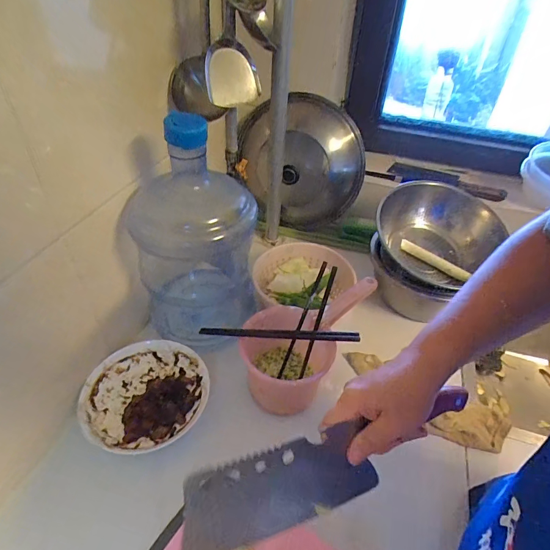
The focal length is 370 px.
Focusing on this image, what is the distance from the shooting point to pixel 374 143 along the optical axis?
0.986 meters

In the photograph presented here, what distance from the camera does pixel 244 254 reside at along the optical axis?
580 mm

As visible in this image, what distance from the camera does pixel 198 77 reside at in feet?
1.883

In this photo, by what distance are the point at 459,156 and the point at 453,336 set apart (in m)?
0.755

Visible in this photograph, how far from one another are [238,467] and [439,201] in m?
0.690

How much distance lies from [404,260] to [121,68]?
2.195 feet

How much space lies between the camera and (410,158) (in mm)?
985

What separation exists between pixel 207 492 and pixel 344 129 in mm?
788

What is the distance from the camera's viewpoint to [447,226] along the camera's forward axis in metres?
0.786

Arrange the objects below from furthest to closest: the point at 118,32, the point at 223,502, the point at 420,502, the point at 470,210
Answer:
1. the point at 470,210
2. the point at 118,32
3. the point at 420,502
4. the point at 223,502

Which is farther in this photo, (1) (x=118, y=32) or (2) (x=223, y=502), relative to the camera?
(1) (x=118, y=32)

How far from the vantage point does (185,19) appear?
0.585 meters

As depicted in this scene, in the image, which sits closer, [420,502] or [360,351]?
[420,502]

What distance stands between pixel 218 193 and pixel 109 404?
1.234 ft

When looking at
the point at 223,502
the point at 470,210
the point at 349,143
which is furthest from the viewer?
the point at 349,143

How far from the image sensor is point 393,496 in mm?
545

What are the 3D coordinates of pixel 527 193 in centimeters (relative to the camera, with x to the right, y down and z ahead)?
(56.9, -18.4, 83.8)

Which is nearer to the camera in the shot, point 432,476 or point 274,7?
point 432,476

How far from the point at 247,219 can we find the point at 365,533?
1.561 feet

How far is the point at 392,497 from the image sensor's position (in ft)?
1.783

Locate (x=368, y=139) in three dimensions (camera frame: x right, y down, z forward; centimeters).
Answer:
(24.3, -35.5, 97.0)

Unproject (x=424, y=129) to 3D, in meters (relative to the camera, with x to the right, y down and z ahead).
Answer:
(0.381, -0.371, 0.946)

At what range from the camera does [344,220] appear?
947mm
